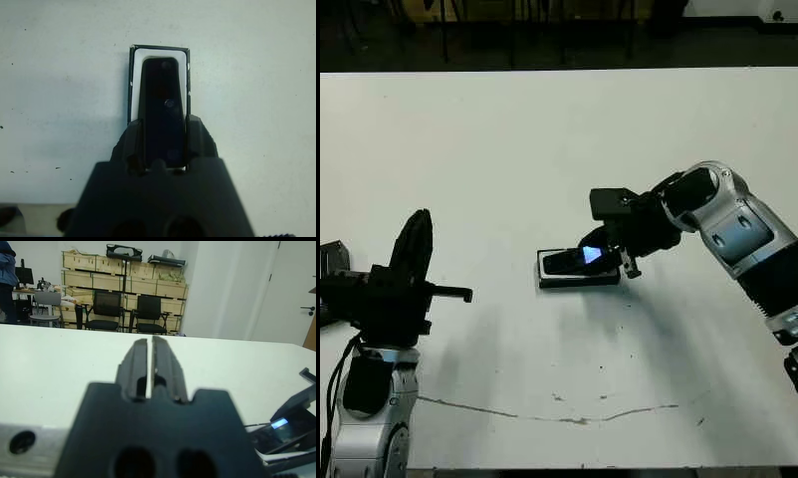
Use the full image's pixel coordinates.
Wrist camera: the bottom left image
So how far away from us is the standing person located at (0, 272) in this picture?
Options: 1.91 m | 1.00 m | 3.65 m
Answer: 1.91 m
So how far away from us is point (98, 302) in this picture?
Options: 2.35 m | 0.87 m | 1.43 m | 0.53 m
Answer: 2.35 m
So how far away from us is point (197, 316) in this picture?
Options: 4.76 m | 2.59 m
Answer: 2.59 m
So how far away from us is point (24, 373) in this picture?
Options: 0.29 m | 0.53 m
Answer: 0.29 m
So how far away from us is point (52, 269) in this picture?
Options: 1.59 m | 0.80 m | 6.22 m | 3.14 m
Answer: 3.14 m
